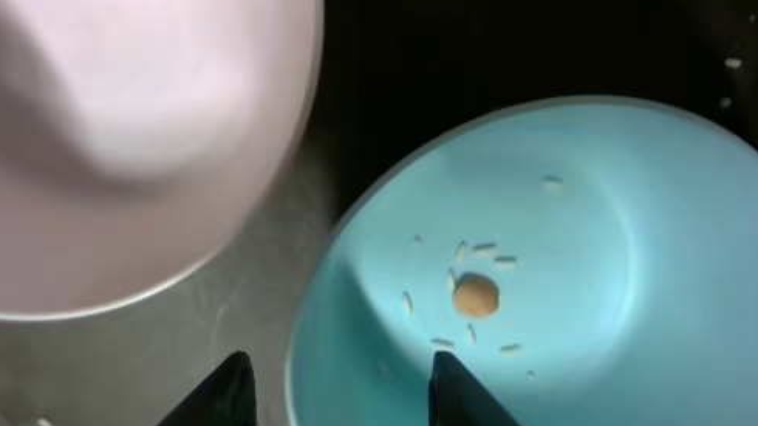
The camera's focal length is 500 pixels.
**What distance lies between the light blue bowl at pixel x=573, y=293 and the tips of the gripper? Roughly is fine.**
9 cm

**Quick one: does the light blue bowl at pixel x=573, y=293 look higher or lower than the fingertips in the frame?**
higher

